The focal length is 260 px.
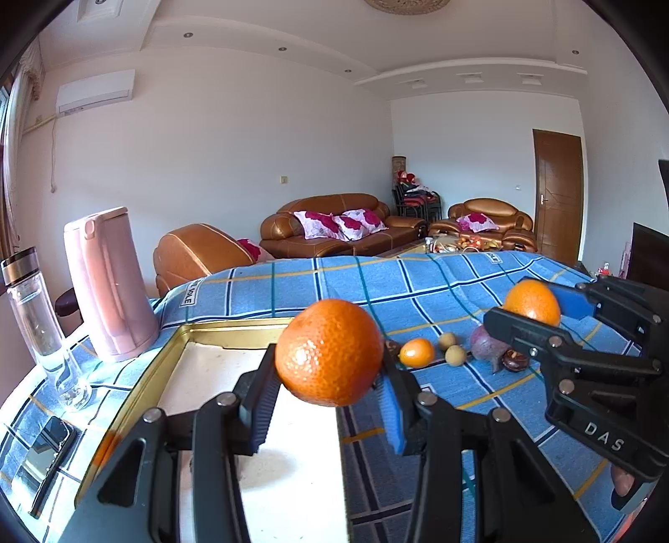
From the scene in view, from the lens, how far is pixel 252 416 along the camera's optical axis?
0.232 ft

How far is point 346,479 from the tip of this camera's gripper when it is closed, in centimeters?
12.2

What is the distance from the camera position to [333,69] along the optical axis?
269.8cm

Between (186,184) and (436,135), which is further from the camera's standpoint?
(436,135)

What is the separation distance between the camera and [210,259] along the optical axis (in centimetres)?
117.1

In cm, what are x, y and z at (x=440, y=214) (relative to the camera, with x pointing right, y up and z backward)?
(191.6, 122.3, -392.7)

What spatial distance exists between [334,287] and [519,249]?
3.074 metres

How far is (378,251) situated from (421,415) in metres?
2.667

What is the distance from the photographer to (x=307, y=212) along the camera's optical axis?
8.574 ft

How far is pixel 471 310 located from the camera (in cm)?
37.8

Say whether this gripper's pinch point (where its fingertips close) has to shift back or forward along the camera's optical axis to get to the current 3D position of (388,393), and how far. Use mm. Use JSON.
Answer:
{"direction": "back", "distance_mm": 45}

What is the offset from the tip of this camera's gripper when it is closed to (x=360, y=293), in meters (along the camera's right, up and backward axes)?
(0.055, 0.022, -0.295)

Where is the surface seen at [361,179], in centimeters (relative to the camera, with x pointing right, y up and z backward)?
(53.6, 165.0, -369.3)

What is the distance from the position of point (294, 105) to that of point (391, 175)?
87.92 inches

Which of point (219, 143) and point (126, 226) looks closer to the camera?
point (126, 226)

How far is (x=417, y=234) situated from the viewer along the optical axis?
3276mm

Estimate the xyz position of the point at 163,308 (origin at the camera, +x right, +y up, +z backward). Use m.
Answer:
(-0.319, -0.045, -0.424)

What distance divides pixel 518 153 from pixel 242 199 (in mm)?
4058

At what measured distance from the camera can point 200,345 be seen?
0.316 meters

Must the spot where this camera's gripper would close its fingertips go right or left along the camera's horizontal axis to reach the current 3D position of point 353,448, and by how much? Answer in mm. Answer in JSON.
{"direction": "right", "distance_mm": 23}

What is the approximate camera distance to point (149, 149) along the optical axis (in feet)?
5.491

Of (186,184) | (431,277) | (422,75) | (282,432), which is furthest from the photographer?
(422,75)

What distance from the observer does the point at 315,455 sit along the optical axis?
0.178 metres

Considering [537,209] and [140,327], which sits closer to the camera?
[140,327]

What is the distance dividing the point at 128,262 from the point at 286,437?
1.103 ft

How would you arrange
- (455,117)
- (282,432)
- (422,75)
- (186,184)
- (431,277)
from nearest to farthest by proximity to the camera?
(282,432)
(431,277)
(186,184)
(422,75)
(455,117)

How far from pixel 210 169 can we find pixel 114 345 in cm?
241.0
